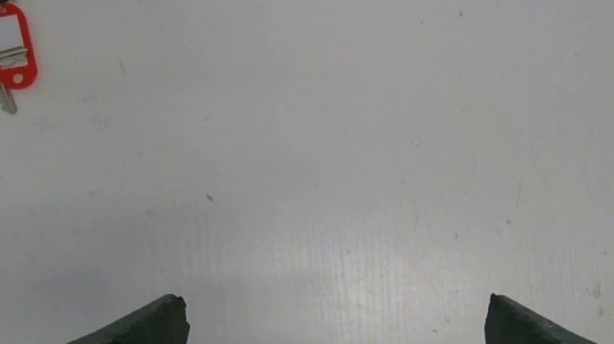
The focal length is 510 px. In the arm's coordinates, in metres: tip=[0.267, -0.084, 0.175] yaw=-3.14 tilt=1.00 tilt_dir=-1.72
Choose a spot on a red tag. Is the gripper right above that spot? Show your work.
Red tag: at (4, 19)
Where the gripper would land: (280, 298)
Error right in the picture ≈ -0.159 m
Error up in the picture ≈ 0.153 m
Picture right, in the arm's axes = (cos(yaw), sin(yaw)) = (cos(-3.14), sin(-3.14)) = (-1.000, -0.002)
Picture up, in the arm's axes = (-sin(yaw), cos(yaw)) = (0.002, -1.000)
Move = error right × picture right + error up × picture up = -0.159 × (-1.000, -0.002) + 0.153 × (0.002, -1.000) = (0.159, -0.153) m
Goal = tip + move = (0.267, -0.084) + (0.159, -0.153) = (0.426, -0.237) m
Length of the move = √(0.159² + (-0.153)²) = 0.221 m
Lined up (within 0.02 m)? 0.221 ≥ 0.02, so no
